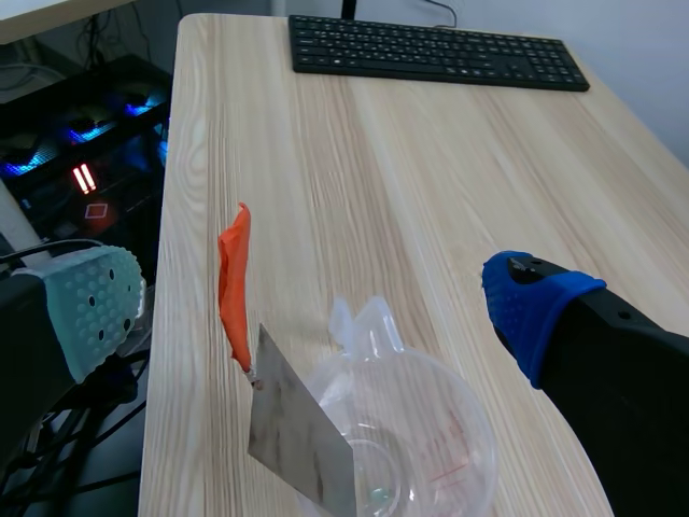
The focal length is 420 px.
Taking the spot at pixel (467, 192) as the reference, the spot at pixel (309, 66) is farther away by 0.084 m.
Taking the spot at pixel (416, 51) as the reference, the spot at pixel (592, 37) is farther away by 0.093 m.
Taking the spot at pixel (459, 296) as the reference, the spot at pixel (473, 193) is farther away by 0.078 m.
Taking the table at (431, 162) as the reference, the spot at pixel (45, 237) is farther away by 0.412 m.
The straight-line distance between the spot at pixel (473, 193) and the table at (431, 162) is 0.056 m.
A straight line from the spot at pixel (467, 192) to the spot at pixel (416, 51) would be 0.250 m long.
